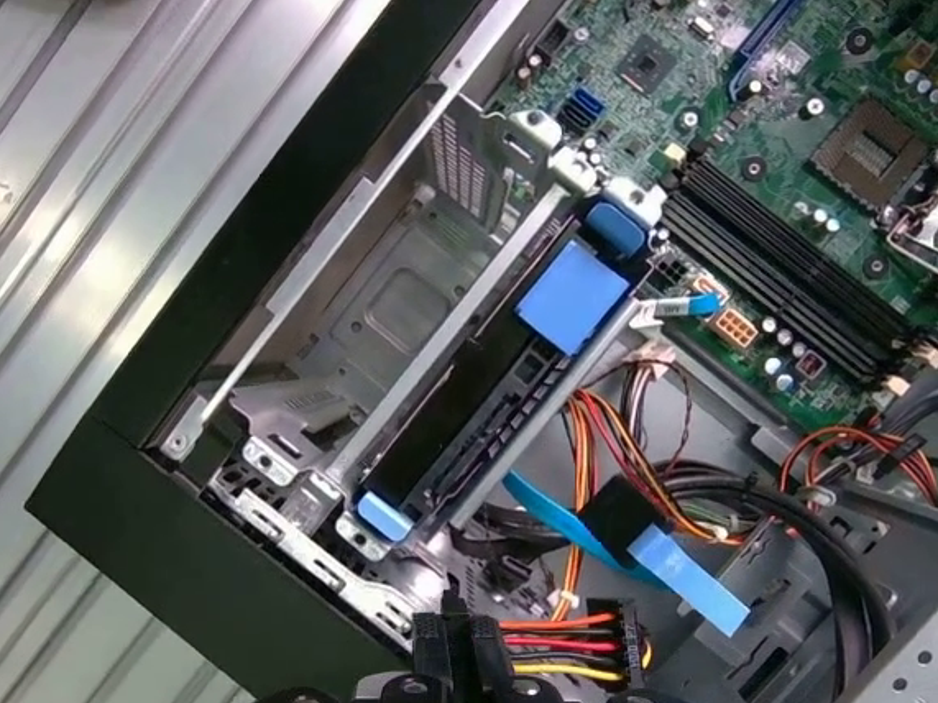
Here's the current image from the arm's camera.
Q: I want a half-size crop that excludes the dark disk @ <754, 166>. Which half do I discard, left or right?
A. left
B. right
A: B
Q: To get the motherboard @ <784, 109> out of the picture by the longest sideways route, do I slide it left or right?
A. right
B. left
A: B
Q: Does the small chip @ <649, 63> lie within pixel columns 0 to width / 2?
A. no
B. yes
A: A
